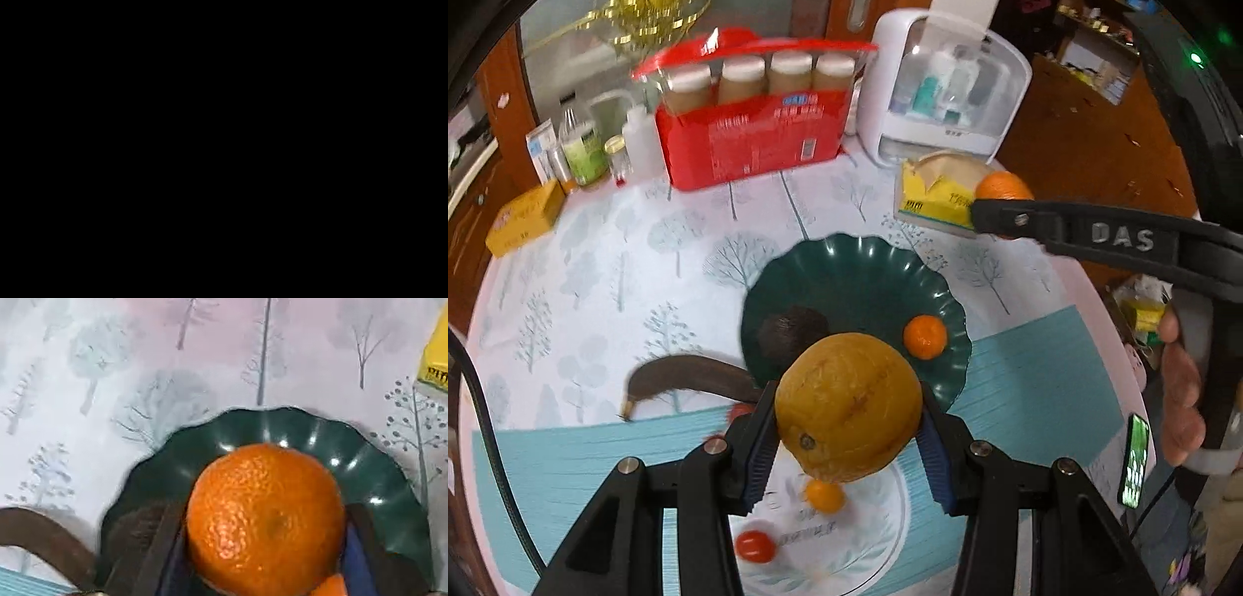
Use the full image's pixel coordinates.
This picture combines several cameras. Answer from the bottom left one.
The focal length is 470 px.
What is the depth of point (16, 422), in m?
0.428
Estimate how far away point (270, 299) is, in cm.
48.0
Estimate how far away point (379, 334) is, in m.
0.437
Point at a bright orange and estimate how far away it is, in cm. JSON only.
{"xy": [266, 519], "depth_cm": 10.6}
